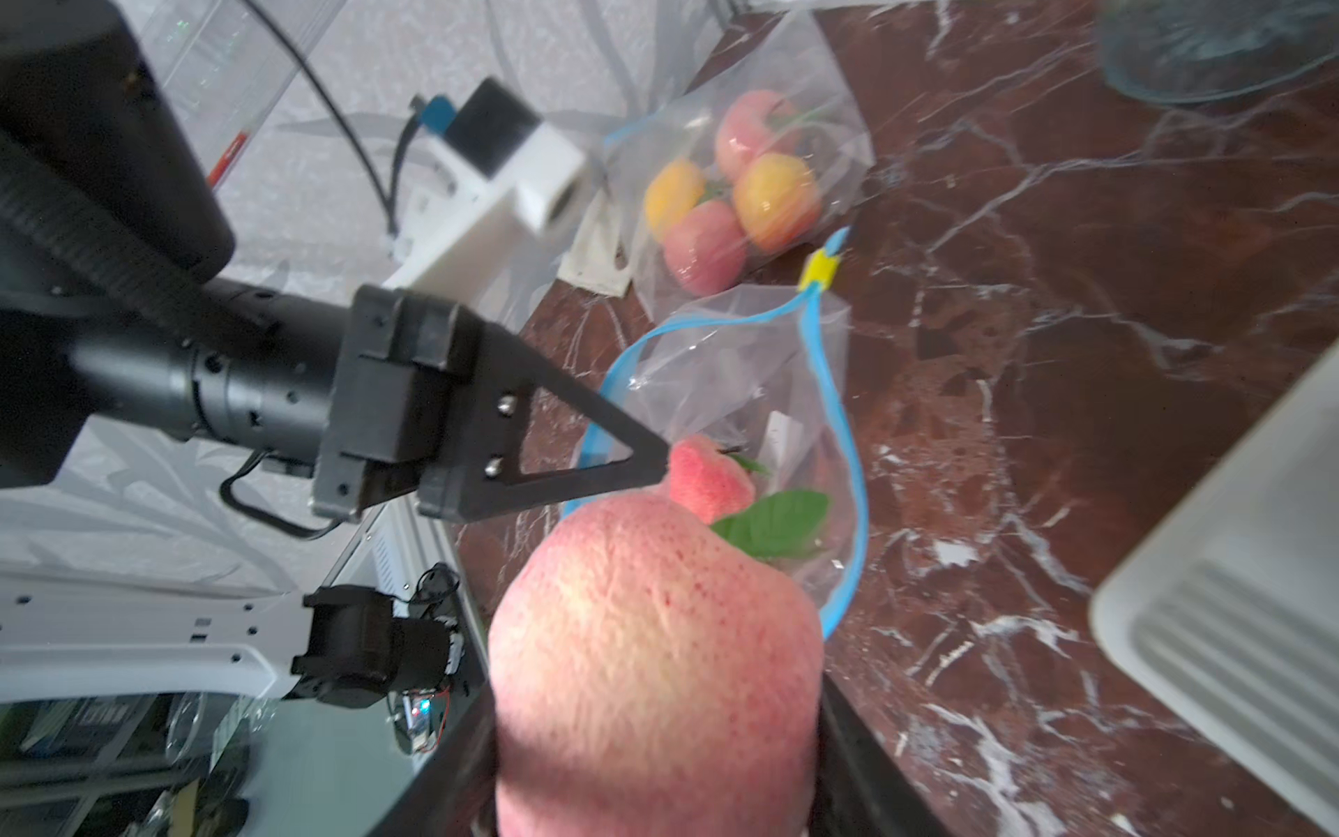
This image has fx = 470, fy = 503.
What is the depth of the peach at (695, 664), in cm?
8.1
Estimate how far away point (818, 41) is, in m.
0.443
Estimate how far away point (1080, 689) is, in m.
0.224
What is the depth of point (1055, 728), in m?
0.225
